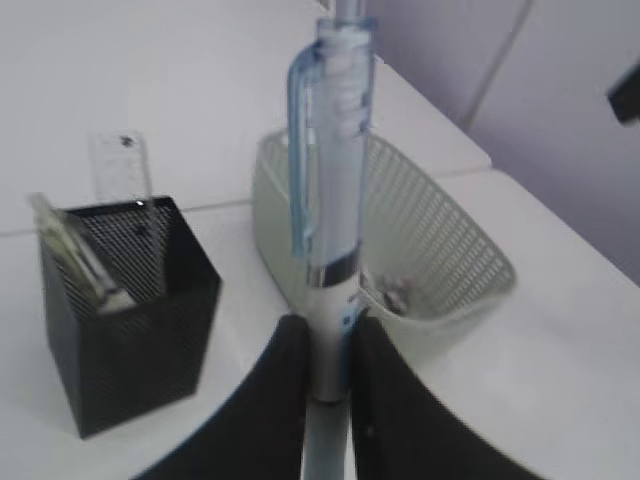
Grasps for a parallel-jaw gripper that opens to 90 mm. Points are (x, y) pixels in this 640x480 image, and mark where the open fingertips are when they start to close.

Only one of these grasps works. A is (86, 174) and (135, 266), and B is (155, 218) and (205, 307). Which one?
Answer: A

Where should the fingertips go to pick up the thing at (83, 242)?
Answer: [[20, 236], [204, 237]]

